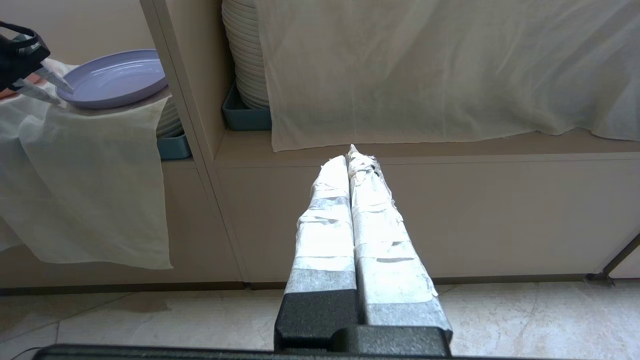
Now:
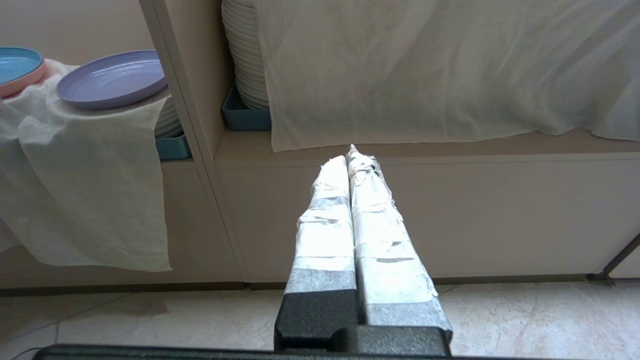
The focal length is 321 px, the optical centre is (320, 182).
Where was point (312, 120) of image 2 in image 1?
[312, 119]
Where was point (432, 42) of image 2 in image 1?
[432, 42]
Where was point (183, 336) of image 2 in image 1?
[183, 335]
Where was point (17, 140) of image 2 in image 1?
[18, 139]
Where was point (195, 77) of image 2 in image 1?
[195, 76]
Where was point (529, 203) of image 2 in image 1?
[529, 203]
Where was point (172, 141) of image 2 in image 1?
[173, 140]
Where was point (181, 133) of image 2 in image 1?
[181, 132]
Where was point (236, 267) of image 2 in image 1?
[236, 266]
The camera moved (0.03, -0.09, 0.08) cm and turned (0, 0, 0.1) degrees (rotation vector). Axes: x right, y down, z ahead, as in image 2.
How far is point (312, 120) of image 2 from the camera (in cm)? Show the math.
In image 1: (312, 119)
Lens distortion: small
With the camera's turn undone = (312, 119) rotated by (0, 0, -0.1) degrees = (312, 119)
Parallax in y = 119 - 120 = -1 px, too small to triangulate
Depth: about 53.2 cm
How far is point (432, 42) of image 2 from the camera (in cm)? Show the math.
In image 1: (432, 42)
Lens distortion: small
With the camera's turn undone = (432, 42) rotated by (0, 0, -0.1) degrees = (432, 42)
Parallax in x = 432 - 432 = 0 px, too small to triangulate
Depth: about 47.1 cm
